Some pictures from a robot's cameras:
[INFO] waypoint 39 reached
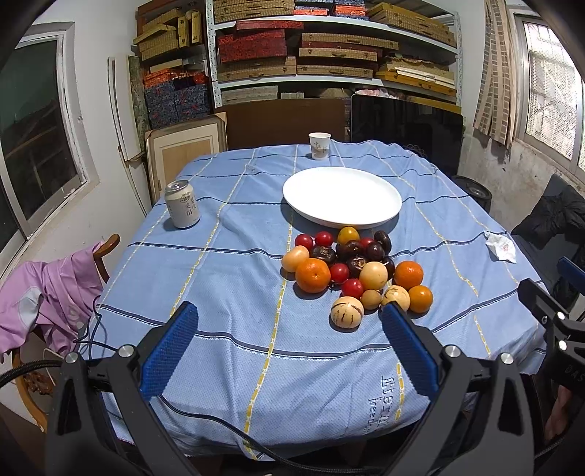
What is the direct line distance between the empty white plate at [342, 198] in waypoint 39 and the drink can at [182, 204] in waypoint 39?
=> Approximately 34.7 cm.
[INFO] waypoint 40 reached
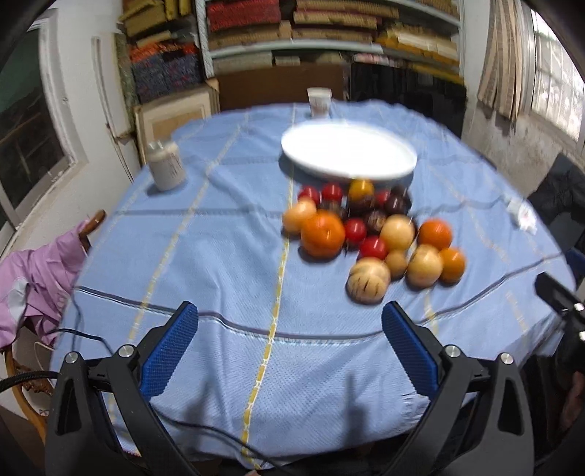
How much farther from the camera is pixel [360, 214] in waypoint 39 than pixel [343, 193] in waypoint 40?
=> 13.9 cm.
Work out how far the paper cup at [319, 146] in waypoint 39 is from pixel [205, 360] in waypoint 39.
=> Approximately 66.7 cm.
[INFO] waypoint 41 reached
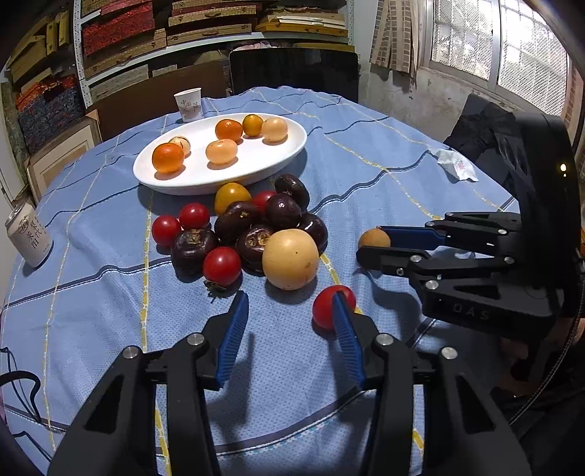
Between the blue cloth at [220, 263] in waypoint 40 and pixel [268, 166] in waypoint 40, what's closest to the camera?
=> The blue cloth at [220, 263] in waypoint 40.
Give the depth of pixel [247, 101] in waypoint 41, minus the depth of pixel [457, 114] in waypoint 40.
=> -63.4 cm.
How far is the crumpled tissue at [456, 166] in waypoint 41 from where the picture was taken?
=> Approximately 27.9 cm.
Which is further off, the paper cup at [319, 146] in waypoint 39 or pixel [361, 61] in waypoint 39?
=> Pixel [361, 61] in waypoint 39.
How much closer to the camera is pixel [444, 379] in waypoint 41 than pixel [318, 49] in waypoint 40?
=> 104.8 cm.
